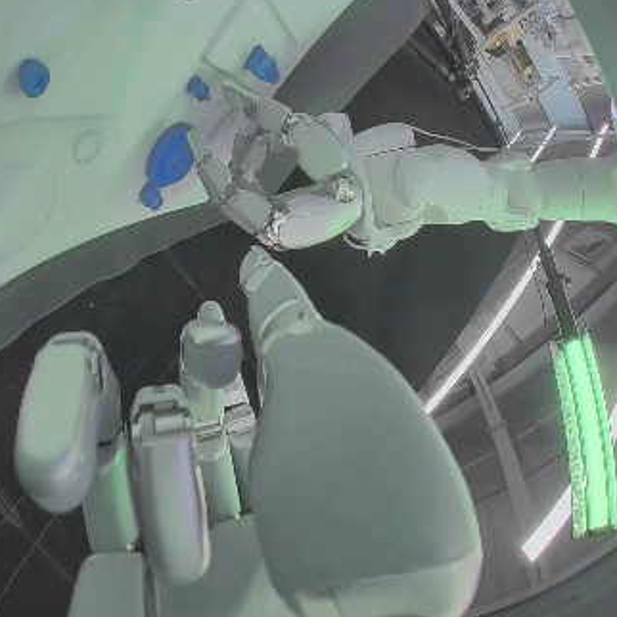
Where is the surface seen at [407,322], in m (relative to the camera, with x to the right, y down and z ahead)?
(0.419, 0.041, 1.059)

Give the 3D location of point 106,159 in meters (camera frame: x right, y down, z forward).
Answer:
(-0.159, -0.104, 0.160)

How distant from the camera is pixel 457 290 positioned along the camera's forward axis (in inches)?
39.55

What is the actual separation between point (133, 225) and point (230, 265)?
2.517 feet

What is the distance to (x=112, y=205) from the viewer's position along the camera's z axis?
7.99 inches

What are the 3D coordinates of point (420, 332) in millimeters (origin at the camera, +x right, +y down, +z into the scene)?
(485, 72, 1063)

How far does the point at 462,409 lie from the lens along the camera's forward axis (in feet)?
7.844

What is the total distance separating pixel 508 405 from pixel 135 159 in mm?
2837

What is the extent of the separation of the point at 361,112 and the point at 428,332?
2.460 feet

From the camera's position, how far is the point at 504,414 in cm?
195.7

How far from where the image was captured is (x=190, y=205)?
0.375 meters

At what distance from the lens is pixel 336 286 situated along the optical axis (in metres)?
1.041

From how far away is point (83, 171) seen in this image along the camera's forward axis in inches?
5.68

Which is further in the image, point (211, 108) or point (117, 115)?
point (211, 108)

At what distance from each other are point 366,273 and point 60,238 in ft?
3.192

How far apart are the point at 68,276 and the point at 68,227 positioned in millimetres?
64

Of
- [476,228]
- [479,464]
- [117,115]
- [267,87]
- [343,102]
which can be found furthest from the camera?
[479,464]

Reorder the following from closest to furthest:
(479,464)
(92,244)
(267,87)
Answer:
(92,244) → (267,87) → (479,464)

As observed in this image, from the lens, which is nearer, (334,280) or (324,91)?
(324,91)

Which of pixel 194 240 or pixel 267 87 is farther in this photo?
pixel 194 240

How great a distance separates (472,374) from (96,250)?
3039mm

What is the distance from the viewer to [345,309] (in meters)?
1.069

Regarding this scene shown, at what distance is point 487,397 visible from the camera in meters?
2.131
